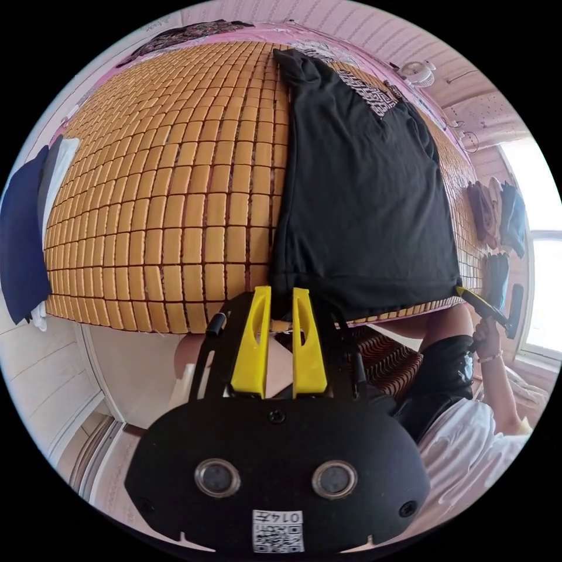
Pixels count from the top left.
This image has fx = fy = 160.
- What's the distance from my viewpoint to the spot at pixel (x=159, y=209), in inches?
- The depth is 6.9 in.
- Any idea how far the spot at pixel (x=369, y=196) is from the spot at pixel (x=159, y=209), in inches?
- Roughly 13.5 in.
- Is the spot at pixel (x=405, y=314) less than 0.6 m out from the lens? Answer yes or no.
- Yes
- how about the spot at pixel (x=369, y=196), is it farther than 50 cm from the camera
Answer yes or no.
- No
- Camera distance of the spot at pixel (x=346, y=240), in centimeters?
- It's 24.2 cm away.
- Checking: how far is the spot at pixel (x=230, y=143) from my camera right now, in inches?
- 7.3 in.
